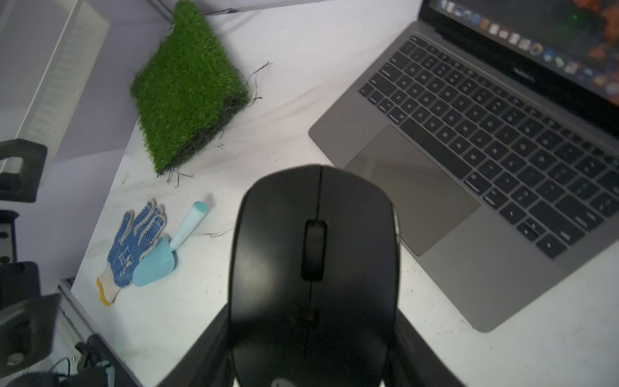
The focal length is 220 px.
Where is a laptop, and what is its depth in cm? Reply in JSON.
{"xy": [476, 123], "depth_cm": 25.0}
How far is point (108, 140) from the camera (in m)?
0.581
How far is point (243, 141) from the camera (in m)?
0.402
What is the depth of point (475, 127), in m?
0.249
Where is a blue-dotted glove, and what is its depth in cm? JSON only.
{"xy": [138, 233], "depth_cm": 45.5}
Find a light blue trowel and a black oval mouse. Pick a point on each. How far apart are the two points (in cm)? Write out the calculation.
Light blue trowel: at (155, 266), depth ≈ 40.4 cm
Black oval mouse: at (306, 300), depth ≈ 6.7 cm
Gap in the image plane ≈ 29.8 cm
Depth gap = 40.4 - 6.7 = 33.7 cm
Straight-line distance = sqrt(gap in the image plane^2 + depth gap^2) = sqrt(29.8^2 + 33.7^2) = 45.0 cm
